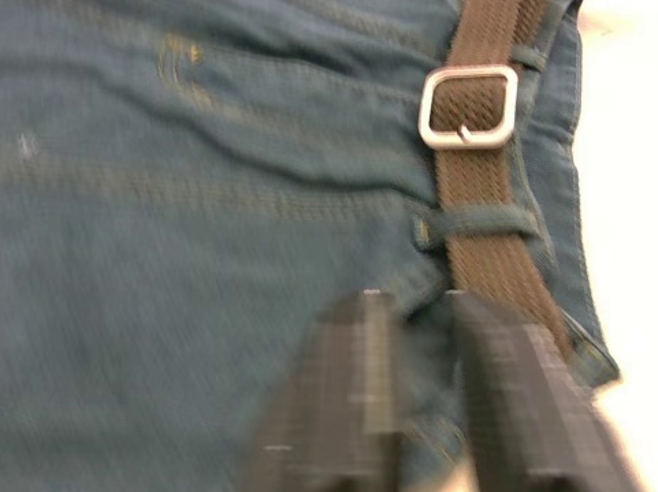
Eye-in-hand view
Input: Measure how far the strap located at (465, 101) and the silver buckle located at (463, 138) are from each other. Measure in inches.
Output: 0.7 inches
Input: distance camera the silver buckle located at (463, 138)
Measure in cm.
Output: 20.4 centimetres
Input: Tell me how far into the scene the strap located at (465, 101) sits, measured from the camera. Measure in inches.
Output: 8.3 inches
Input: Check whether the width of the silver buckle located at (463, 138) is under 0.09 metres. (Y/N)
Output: Y
